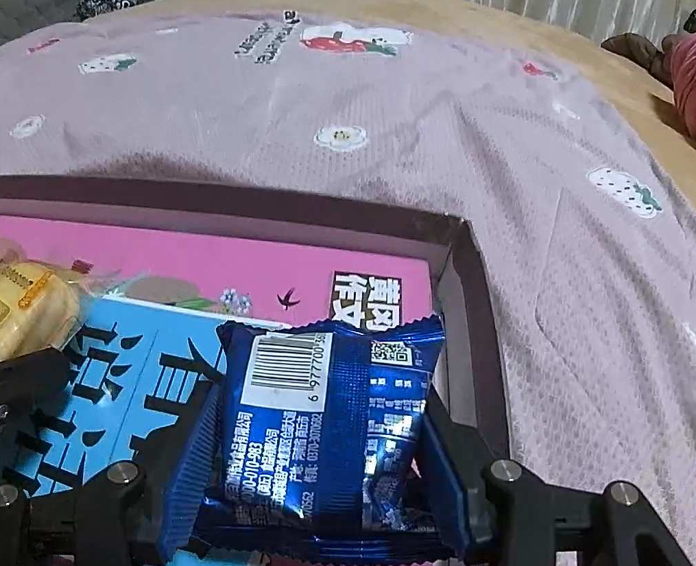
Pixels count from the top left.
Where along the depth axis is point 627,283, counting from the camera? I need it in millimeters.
216 mm.
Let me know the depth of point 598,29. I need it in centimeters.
Roughly 187.8 cm from the viewpoint.
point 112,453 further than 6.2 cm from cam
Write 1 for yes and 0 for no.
1
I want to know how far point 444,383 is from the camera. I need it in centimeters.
Its depth is about 16.5 cm.
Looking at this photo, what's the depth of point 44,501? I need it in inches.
Roughly 2.3 in from the viewpoint.
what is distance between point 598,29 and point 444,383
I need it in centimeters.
Best guess: 277.0 cm.
